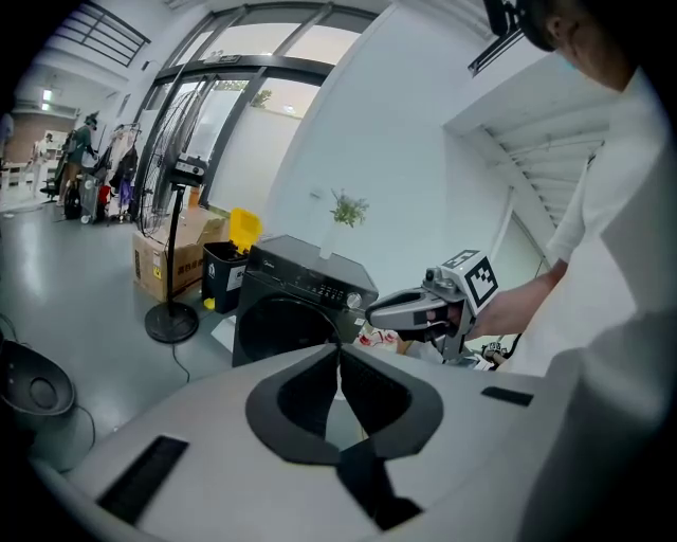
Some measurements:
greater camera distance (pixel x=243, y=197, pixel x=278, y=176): pixel x=243, y=197
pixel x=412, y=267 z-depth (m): 1.39
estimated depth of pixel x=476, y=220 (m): 1.29
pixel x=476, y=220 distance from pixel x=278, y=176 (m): 1.93
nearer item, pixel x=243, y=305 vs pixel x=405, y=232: pixel x=243, y=305
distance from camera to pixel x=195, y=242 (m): 1.08
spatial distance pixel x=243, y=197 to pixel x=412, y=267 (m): 1.81
